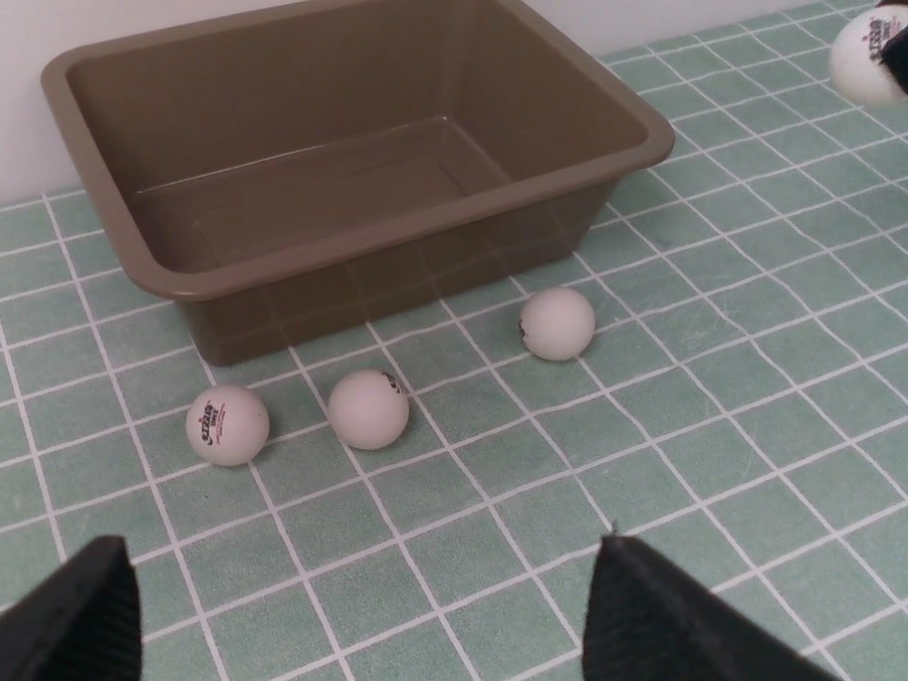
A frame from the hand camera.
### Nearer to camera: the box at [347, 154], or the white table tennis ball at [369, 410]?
The white table tennis ball.

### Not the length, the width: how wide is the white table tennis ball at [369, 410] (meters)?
0.039 m.

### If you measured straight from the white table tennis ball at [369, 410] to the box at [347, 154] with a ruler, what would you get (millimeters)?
259 mm.

